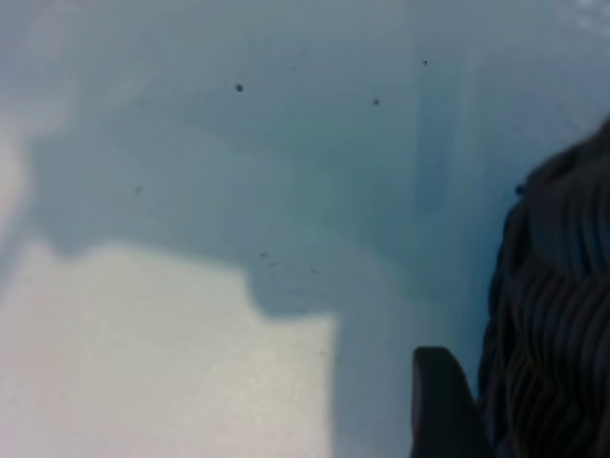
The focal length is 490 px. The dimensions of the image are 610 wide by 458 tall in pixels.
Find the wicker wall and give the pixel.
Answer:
[558,316]

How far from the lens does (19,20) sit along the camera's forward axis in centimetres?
13.5
